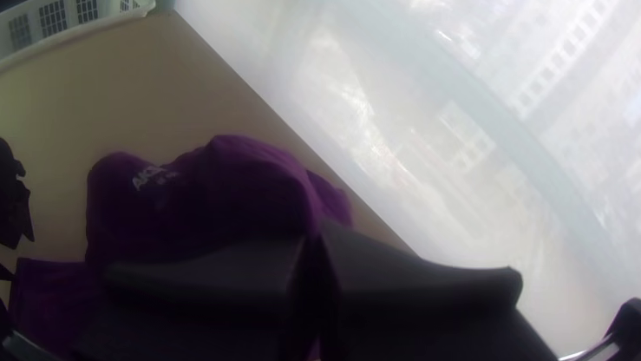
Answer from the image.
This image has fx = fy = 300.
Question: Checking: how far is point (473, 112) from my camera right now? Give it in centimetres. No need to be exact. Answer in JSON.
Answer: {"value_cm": 53}

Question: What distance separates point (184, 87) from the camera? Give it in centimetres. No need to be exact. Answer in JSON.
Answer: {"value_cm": 51}

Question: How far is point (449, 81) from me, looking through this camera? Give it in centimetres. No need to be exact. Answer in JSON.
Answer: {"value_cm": 53}

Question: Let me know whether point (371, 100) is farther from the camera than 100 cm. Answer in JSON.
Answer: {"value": false}

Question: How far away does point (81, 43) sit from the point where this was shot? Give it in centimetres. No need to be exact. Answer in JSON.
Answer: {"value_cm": 46}

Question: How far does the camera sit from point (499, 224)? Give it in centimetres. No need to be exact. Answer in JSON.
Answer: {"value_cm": 59}

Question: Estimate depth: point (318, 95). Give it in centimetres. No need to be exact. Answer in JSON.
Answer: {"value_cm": 78}

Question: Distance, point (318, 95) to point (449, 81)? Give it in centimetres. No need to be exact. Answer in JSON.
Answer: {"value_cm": 36}

